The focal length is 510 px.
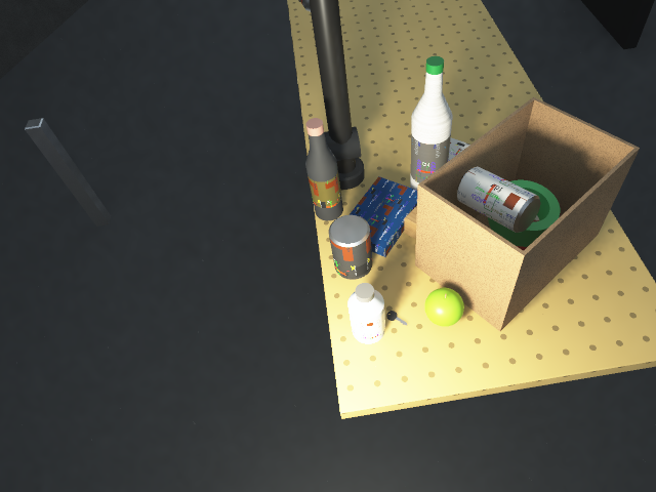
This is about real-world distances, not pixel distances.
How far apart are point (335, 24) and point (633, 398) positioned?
1.490 m

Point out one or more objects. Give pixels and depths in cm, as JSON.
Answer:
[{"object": "can", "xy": [351, 246], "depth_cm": 87.8}, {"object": "bottle", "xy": [323, 173], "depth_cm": 95.4}, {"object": "box", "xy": [385, 212], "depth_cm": 101.8}]

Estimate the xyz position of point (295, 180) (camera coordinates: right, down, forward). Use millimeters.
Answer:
(-149, -303, 2368)

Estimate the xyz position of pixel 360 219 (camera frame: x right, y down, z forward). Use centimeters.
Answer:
(5.8, -4.7, 90.8)

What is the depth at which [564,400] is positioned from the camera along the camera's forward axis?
1.609 m

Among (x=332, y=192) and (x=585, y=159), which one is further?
(x=332, y=192)

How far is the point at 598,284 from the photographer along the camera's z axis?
0.895 metres

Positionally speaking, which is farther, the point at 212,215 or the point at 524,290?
the point at 212,215

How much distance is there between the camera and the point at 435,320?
851 mm

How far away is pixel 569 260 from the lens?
918mm

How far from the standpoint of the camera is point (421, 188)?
79.2cm

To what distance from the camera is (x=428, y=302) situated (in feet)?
2.808

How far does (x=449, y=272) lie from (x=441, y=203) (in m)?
0.157

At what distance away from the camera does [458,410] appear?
1632 millimetres

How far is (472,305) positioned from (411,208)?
240 millimetres

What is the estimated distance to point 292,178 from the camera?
93.63 inches

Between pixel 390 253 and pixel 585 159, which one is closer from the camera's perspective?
pixel 585 159

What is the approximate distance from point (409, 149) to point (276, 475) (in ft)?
3.547
